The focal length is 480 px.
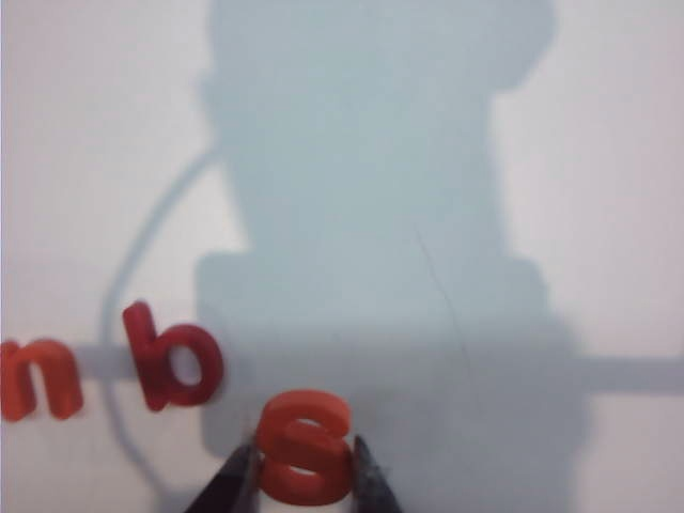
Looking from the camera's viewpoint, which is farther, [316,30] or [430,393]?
[430,393]

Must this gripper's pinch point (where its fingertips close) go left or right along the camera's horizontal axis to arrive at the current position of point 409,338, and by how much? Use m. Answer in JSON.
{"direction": "right", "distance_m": 0.026}

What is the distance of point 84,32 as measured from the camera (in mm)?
123

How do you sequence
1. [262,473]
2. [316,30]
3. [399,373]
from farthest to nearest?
1. [399,373]
2. [316,30]
3. [262,473]

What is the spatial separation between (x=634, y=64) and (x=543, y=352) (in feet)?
0.256

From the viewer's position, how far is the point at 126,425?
14.8cm

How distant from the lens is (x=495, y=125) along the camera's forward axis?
0.408 ft

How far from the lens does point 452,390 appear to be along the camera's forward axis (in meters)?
0.141

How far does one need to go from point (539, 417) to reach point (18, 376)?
151 millimetres

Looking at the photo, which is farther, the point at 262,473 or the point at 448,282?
the point at 448,282

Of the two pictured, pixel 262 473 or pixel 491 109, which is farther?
pixel 491 109

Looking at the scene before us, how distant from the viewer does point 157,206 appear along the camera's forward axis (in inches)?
5.22

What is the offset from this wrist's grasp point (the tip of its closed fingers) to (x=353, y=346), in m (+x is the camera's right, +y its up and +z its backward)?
(0.010, 0.011, -0.044)

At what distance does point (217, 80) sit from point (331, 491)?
0.100m

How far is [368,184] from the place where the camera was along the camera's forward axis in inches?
5.08

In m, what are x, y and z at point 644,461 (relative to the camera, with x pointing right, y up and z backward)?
(0.088, -0.061, -0.144)

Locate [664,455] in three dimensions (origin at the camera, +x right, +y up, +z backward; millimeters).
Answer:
(93, -59, -143)

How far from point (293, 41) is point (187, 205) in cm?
5.1

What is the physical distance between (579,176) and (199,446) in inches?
5.24

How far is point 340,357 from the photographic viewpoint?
0.140 m

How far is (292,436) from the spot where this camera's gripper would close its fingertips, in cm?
0.3

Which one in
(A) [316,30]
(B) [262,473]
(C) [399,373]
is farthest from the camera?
(C) [399,373]

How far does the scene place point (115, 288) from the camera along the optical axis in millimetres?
138

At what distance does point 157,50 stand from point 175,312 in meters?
0.070

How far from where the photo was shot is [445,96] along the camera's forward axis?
123 millimetres

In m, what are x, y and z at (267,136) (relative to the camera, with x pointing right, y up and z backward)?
(-0.021, 0.031, -0.127)

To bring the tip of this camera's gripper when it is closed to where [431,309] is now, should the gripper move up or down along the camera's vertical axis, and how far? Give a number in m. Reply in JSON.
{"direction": "up", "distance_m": 0.022}
